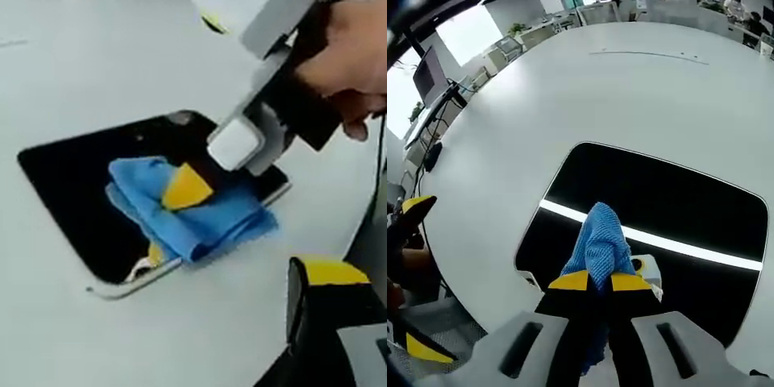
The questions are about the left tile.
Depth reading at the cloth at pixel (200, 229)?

23.0 cm

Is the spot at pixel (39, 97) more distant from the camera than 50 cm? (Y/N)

N

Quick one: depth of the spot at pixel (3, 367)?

14.1 cm

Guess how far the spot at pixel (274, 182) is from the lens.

33.2 cm

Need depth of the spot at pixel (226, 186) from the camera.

23.4 cm

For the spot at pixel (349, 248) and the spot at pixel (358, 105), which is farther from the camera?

the spot at pixel (349, 248)

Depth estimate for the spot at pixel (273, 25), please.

16.1 cm

